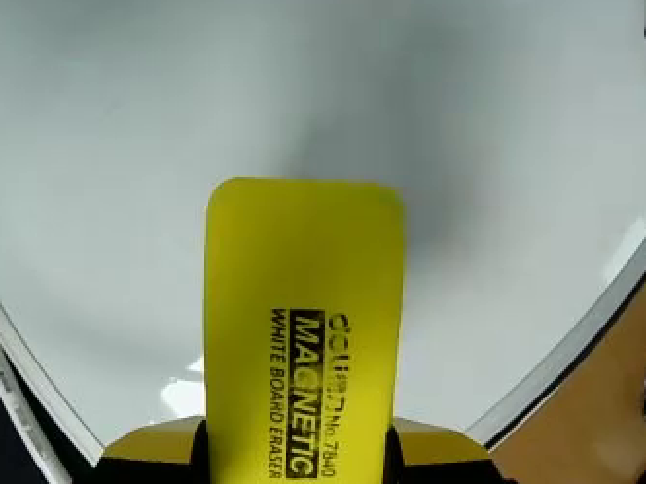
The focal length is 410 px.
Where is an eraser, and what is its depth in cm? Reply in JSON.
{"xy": [304, 356], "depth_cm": 9.1}
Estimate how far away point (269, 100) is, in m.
0.196
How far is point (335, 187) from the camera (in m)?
0.093
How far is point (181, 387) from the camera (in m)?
0.197
